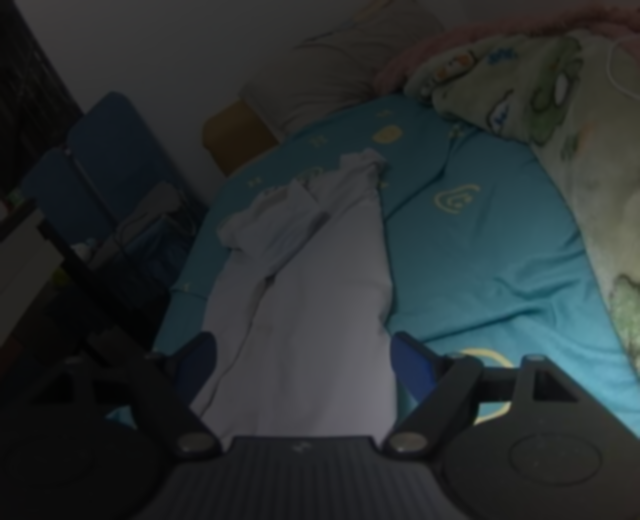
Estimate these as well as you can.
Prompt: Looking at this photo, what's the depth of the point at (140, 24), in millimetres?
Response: 1052 mm

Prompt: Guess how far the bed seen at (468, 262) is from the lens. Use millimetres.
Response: 400 mm

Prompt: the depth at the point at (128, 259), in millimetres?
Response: 1115 mm

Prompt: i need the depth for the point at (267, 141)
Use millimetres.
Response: 1177 mm

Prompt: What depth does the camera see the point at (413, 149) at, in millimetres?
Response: 668 mm

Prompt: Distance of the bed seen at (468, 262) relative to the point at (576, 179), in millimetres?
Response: 159 mm

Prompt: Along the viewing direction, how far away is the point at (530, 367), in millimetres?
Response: 80 mm

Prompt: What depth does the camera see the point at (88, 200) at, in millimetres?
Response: 1373 mm

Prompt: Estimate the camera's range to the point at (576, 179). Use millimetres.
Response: 300 mm

